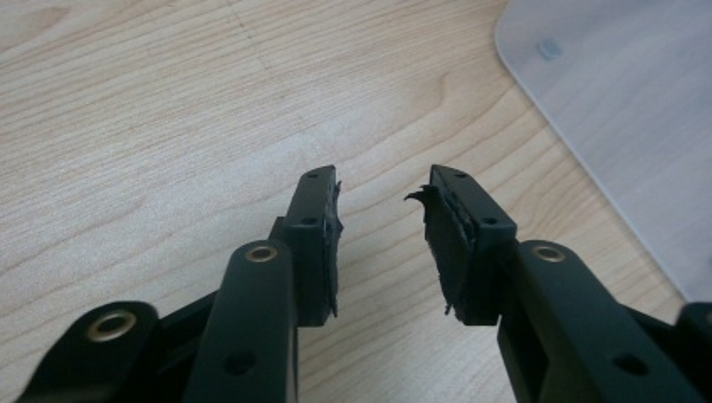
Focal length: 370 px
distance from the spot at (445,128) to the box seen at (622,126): 0.085 meters.
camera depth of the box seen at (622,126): 0.166 meters.
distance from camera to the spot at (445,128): 0.155 meters.
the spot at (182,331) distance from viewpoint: 0.067 meters.
